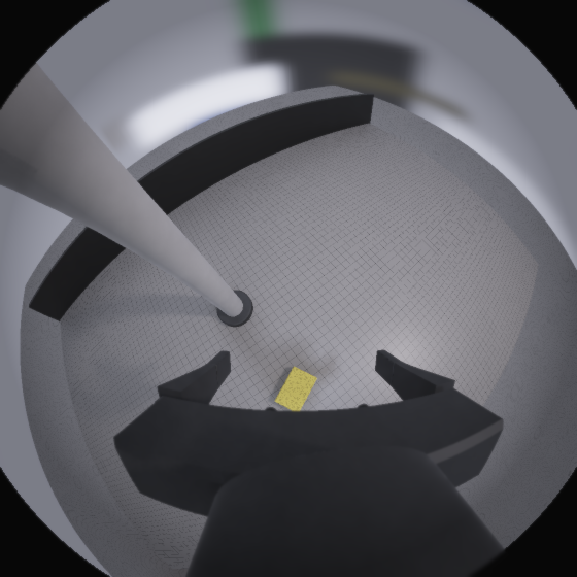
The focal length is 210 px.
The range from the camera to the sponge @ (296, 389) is 39.6 cm.
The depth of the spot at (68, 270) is 49.2 cm.
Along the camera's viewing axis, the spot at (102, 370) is 46.3 cm out.
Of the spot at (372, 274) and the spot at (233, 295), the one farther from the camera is the spot at (372, 274).
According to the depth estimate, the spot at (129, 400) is 42.5 cm from the camera.
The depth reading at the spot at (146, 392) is 43.5 cm.
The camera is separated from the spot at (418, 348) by 42.5 cm.
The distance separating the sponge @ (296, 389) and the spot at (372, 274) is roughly 33.5 cm.
